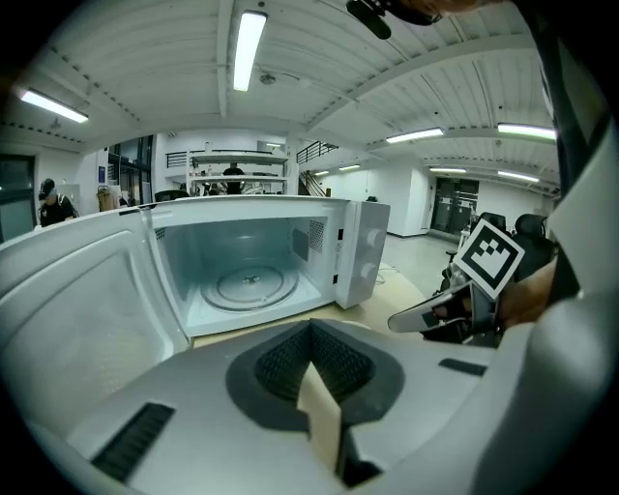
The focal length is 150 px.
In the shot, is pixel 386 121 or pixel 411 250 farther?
pixel 411 250

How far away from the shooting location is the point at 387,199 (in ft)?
15.38

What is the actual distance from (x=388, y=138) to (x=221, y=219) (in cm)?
372.5

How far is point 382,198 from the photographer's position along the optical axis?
481.6 cm

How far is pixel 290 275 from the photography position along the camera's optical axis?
0.40 meters

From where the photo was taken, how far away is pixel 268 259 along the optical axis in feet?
1.61

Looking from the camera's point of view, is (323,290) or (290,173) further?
(290,173)

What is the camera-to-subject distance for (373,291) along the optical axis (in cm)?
42.6

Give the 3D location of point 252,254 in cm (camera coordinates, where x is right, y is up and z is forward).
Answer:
(-19.0, -2.2, 48.3)

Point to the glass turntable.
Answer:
(250,286)

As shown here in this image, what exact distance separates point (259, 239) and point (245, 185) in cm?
346.7

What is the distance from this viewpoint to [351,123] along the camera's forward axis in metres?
2.70

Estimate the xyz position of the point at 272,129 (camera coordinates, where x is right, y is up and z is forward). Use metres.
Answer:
(-0.815, 2.688, 2.706)

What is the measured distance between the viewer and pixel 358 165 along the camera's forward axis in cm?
519.4

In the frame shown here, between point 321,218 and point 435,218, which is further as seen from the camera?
point 435,218

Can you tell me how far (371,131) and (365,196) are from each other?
2666 millimetres

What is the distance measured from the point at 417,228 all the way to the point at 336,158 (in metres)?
4.15

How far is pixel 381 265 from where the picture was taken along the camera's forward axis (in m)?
0.61
